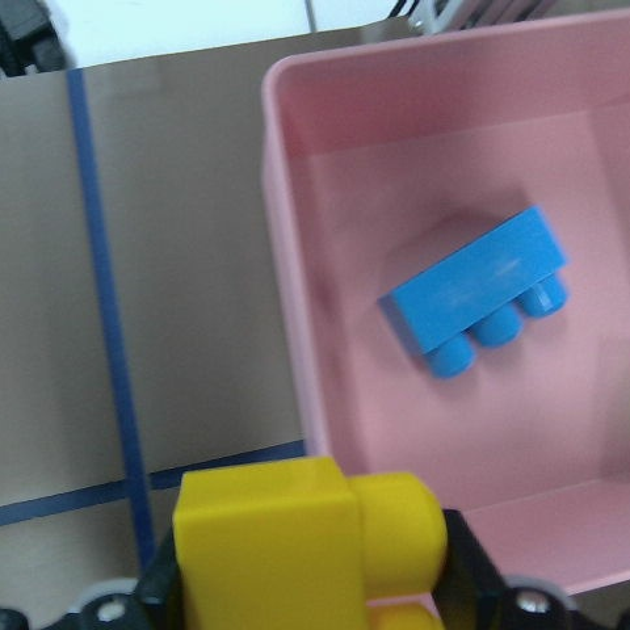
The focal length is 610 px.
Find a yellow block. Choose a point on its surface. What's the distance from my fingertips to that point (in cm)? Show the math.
Where the fingertips would meet: pixel (322, 535), depth ≈ 16.0 cm
Yellow block: pixel (288, 545), depth ≈ 12.4 cm
Forward = object depth - fingertip depth = 12.4 - 16.0 = -3.6 cm
Right of the fingertips ≈ -1.0 cm
Down from the fingertips ≈ -1.1 cm
Total distance = √(forward² + right² + down²) = √((-3.6)² + (-1.0)² + (-1.1)²) = 3.9 cm
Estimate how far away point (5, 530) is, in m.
0.324
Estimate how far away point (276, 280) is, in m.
0.361
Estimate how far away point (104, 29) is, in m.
0.434
